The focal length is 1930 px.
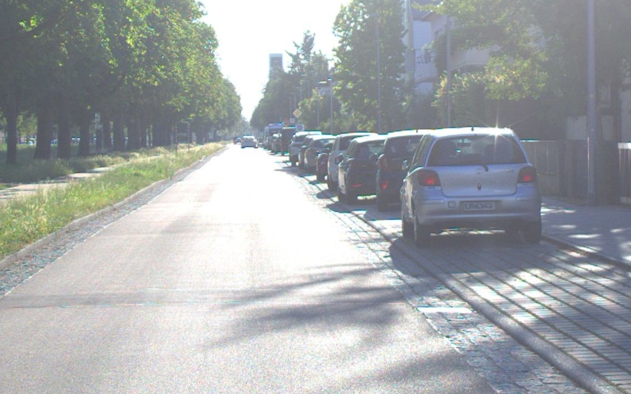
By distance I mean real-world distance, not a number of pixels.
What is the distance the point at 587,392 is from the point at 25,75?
53385mm

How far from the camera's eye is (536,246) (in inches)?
989

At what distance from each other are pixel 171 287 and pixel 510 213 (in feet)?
22.0

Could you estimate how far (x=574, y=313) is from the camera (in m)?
16.0

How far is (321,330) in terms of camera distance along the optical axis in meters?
14.9

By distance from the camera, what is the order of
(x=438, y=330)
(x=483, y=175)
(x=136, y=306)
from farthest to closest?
(x=483, y=175), (x=136, y=306), (x=438, y=330)

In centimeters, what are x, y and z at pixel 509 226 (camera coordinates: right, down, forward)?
(251, 38, 2505)

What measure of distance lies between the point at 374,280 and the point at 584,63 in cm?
2010

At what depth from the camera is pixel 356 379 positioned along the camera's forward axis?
1171 cm

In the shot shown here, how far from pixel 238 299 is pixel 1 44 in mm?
44838

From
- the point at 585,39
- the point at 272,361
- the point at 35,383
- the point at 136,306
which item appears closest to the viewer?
the point at 35,383

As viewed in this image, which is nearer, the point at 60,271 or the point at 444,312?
the point at 444,312

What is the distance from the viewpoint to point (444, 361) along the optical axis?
41.9 ft

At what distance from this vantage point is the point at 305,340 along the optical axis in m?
14.1

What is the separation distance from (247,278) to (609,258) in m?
4.36

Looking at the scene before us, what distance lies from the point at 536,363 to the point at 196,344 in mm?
2451

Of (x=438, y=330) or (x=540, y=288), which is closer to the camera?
(x=438, y=330)

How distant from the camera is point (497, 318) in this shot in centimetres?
1621

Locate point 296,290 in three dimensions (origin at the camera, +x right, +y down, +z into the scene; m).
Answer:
(-0.18, 0.92, 18.96)

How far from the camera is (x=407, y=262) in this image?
2337cm

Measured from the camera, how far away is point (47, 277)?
21316mm

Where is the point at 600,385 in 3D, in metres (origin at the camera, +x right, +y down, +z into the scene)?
(1.67, 1.10, 11.42)

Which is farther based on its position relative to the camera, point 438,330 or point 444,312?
point 444,312
